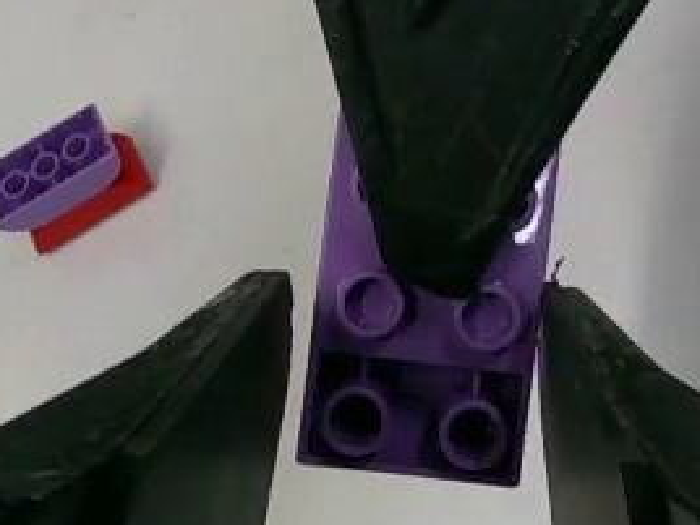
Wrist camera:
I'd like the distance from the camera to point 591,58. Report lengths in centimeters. 12.1cm
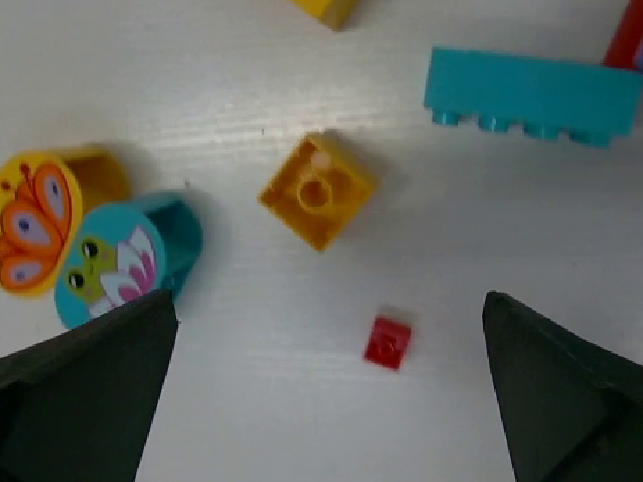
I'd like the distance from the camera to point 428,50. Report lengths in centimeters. 19.7cm
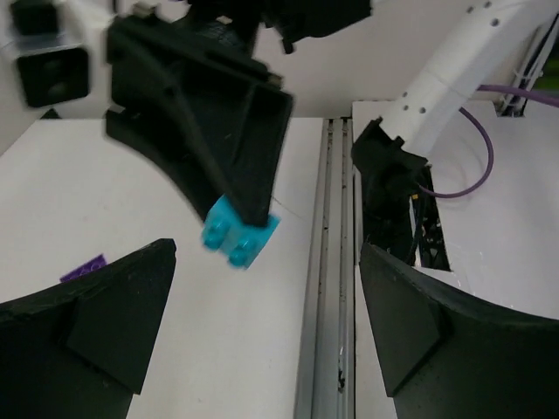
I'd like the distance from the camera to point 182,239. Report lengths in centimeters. 54.0cm
